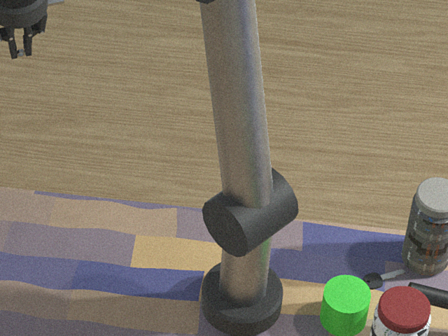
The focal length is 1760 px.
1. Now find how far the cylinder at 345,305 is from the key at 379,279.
approximately 0.10 m
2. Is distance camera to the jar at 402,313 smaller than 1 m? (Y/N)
N
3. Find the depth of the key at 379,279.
approximately 2.18 m
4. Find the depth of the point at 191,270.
approximately 2.18 m
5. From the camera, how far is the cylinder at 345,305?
approximately 2.10 m
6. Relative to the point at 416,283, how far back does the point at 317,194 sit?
approximately 0.99 m
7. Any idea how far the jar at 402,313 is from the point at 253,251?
approximately 0.18 m
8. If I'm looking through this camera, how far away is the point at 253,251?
approximately 2.03 m
